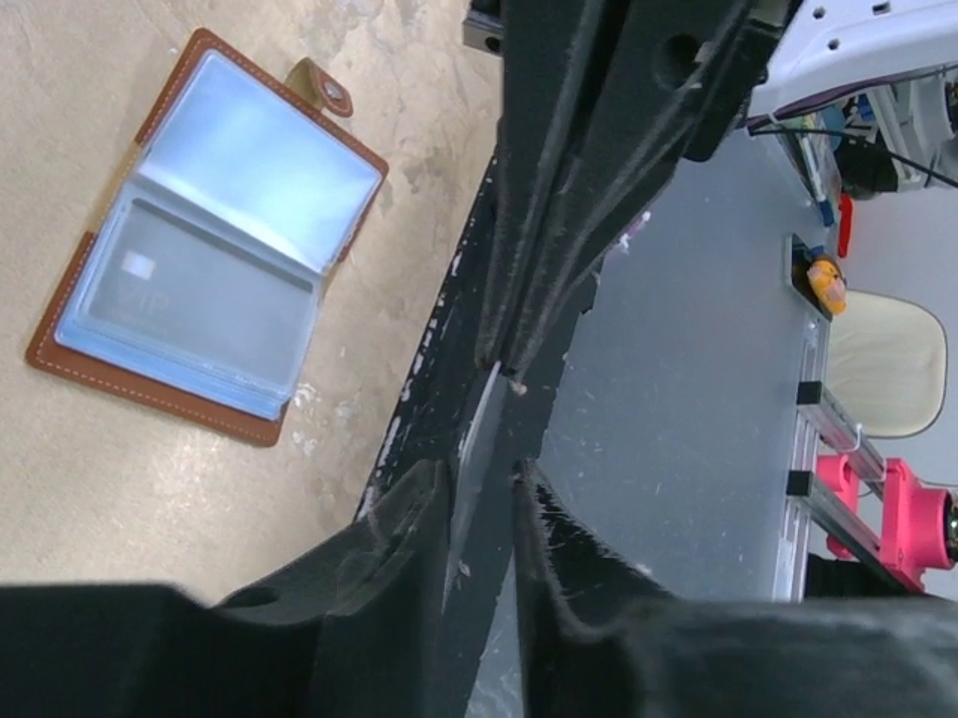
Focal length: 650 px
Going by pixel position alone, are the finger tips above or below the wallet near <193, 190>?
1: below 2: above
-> 1
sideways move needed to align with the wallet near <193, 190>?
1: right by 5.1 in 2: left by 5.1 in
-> 2
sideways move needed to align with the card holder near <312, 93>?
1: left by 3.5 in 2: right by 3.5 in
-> 1
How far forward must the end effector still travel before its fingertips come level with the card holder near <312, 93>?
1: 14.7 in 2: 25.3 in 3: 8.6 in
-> 3
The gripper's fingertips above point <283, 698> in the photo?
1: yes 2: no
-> 1
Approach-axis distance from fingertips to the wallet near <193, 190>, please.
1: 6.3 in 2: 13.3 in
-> 1
